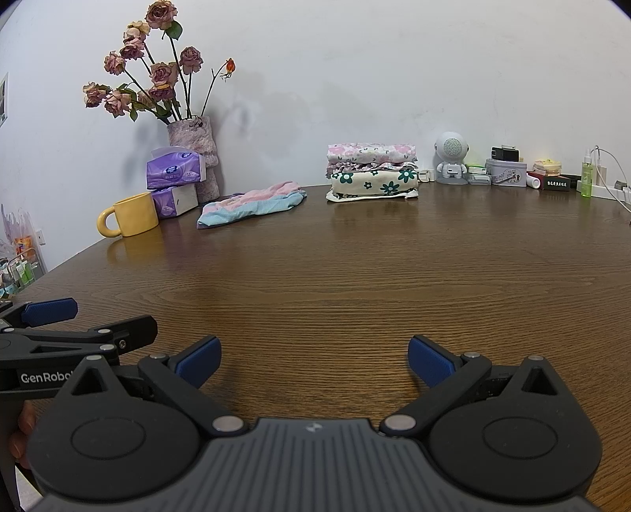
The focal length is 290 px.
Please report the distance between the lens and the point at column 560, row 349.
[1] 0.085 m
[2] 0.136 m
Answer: [2]
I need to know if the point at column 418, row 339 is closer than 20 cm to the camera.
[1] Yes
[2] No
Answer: [1]
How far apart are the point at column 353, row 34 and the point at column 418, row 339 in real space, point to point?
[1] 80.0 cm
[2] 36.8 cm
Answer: [1]
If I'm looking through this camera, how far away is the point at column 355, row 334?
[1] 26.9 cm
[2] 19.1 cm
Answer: [2]
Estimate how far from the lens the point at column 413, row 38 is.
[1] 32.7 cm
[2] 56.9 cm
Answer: [2]
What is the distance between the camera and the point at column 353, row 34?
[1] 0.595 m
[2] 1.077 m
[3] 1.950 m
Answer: [1]
